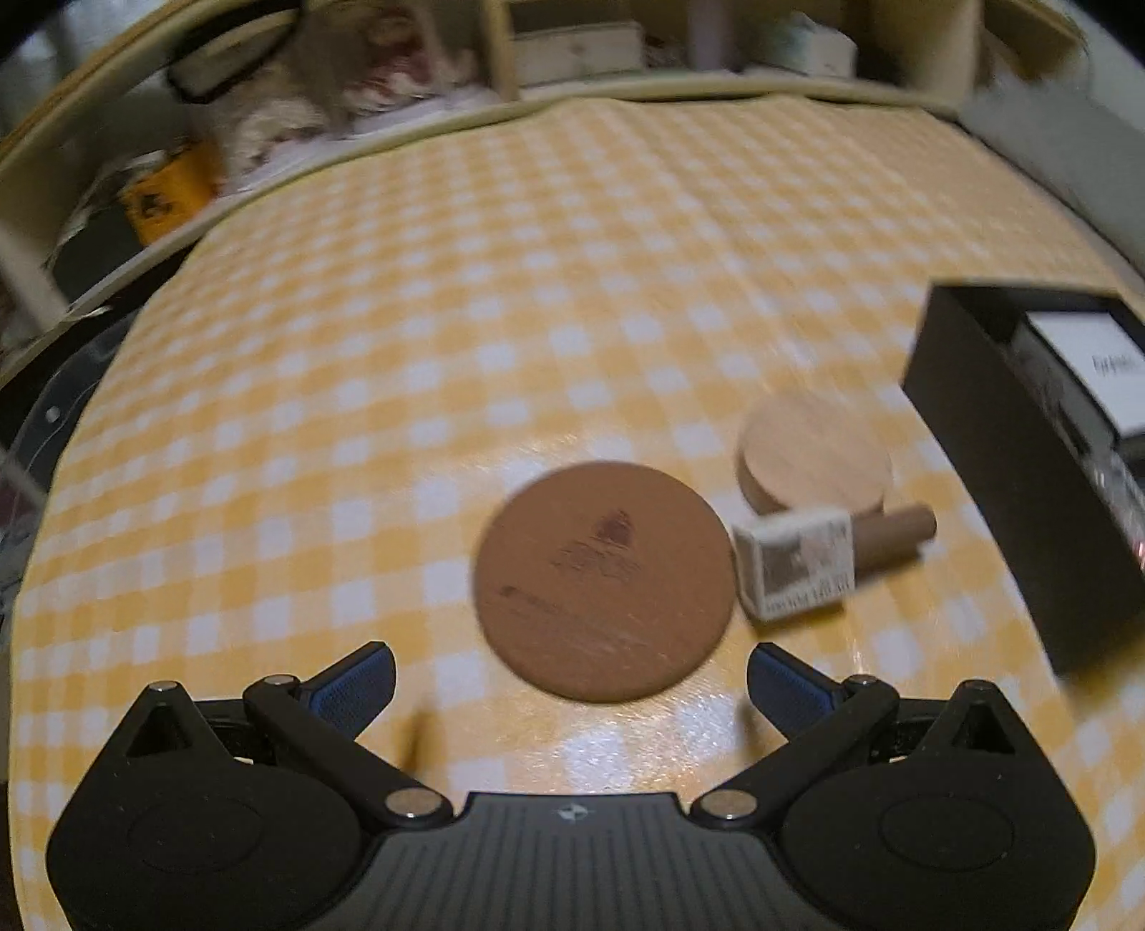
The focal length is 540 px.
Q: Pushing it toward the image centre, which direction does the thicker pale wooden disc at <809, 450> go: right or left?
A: left
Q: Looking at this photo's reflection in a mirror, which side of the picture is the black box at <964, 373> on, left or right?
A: left
